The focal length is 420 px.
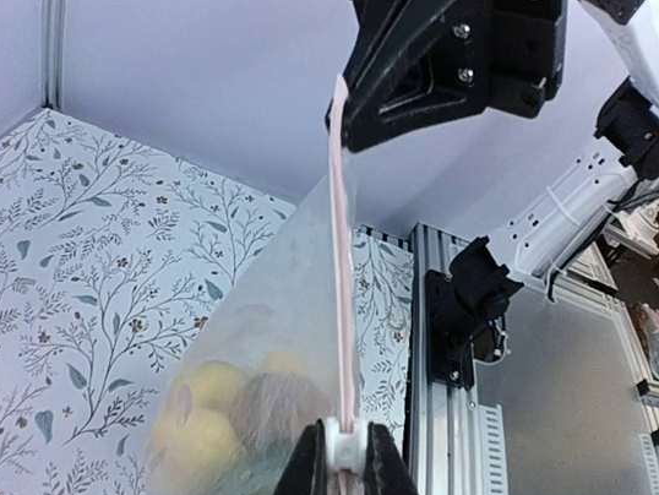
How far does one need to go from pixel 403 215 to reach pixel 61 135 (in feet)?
1.994

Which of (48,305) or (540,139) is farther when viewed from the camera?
(540,139)

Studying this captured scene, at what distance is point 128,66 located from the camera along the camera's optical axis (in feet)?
1.951

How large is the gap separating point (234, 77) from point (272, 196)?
0.197 metres

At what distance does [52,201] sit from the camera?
0.484 metres

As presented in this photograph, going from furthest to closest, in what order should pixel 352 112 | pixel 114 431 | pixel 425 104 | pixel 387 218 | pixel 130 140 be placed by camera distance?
pixel 387 218 → pixel 130 140 → pixel 114 431 → pixel 425 104 → pixel 352 112

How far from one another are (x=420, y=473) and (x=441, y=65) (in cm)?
41.7

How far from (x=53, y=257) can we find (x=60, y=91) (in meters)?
0.403

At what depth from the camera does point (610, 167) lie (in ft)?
1.214

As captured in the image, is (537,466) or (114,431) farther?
(537,466)

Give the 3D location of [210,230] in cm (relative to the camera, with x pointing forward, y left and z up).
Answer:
(55.5, 16.3, 2.2)

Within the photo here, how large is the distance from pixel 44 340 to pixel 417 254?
553 millimetres

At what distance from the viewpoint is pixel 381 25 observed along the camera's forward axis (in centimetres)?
13.4

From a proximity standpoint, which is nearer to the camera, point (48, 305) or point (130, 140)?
point (48, 305)

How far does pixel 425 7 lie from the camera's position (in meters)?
0.128

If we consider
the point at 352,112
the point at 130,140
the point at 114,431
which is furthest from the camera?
the point at 130,140

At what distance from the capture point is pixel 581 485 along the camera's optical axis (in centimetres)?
44.5

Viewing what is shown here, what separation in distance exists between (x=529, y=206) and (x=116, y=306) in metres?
0.485

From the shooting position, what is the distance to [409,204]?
717 millimetres

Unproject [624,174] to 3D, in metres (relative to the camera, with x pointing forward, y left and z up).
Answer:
(0.360, -0.311, 0.074)

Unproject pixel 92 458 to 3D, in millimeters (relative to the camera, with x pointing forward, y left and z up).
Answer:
(309, 218, -195)

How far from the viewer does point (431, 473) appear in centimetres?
41.3

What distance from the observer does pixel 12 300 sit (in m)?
0.373
